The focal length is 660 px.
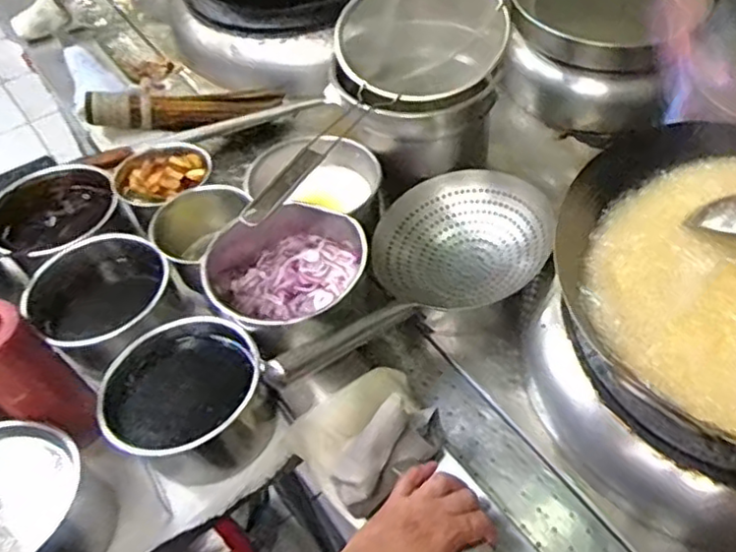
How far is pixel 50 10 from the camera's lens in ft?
4.264

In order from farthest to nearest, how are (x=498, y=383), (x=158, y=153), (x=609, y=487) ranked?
(x=158, y=153) → (x=498, y=383) → (x=609, y=487)

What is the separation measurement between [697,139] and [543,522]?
49.9 cm

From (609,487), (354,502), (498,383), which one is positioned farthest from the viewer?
(498,383)

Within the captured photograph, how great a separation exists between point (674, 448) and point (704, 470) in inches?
1.39

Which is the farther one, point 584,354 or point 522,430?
point 522,430

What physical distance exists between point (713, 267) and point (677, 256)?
4.1cm

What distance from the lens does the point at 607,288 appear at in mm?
677

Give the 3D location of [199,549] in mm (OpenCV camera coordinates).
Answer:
(-306, 526, 1392)

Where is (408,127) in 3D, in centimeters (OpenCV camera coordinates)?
(5.9, -19.7, 87.5)

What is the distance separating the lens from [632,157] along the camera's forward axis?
725mm

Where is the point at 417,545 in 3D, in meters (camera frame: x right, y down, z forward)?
(0.046, 0.227, 0.569)

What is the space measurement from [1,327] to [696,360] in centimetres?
66.0

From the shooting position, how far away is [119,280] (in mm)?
943

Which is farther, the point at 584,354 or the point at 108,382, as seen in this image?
the point at 108,382

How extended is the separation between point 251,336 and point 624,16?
842mm

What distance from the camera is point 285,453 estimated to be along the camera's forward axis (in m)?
0.791

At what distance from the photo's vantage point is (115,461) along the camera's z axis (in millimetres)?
788

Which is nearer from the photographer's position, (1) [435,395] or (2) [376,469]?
(2) [376,469]

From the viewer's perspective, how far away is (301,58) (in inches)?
47.48

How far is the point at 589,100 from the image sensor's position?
1.068 m

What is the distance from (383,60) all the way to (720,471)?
0.684 meters

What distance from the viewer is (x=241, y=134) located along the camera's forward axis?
3.822ft
